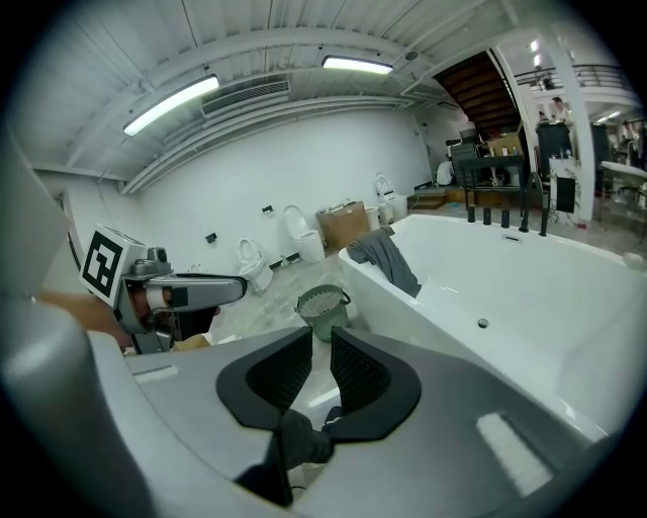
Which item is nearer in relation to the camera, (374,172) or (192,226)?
(192,226)

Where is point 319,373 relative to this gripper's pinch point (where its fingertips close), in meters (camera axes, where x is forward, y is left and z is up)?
(0.686, -0.009, -0.680)

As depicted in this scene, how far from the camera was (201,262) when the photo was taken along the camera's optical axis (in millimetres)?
2442

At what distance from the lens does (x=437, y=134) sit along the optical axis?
8.872 ft

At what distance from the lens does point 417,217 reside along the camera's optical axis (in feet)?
3.135

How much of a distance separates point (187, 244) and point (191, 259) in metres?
0.291

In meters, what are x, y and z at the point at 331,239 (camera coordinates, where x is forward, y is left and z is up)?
(2.590, -0.193, 0.235)

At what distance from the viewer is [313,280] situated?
1.978 metres

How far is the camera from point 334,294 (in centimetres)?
112.1

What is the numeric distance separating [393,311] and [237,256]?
2.753 metres

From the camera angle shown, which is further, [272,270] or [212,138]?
[272,270]

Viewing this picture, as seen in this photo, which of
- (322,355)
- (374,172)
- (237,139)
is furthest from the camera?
(374,172)

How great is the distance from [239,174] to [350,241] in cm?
217.8

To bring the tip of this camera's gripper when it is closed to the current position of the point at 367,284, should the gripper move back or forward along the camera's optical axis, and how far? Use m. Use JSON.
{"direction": "forward", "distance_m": 0.542}

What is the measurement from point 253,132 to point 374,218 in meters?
2.537

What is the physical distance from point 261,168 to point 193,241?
70.32 inches

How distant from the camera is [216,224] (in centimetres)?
239.2

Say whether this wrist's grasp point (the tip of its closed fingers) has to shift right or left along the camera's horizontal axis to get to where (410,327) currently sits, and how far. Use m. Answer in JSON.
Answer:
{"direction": "right", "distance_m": 0.300}

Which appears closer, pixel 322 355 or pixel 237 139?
pixel 322 355

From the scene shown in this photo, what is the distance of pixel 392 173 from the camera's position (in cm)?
294.4

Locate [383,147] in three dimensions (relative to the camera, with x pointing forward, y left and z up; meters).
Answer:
(2.759, -1.363, 2.256)

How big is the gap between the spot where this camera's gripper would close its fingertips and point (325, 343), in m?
1.071

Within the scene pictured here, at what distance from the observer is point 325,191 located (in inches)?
107.10

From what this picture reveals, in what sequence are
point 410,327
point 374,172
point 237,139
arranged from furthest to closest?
point 374,172 > point 237,139 > point 410,327

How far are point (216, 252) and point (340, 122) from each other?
3.377 m

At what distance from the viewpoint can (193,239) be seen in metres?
2.322

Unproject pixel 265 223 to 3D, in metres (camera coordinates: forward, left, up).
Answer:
(2.606, 0.959, 0.530)
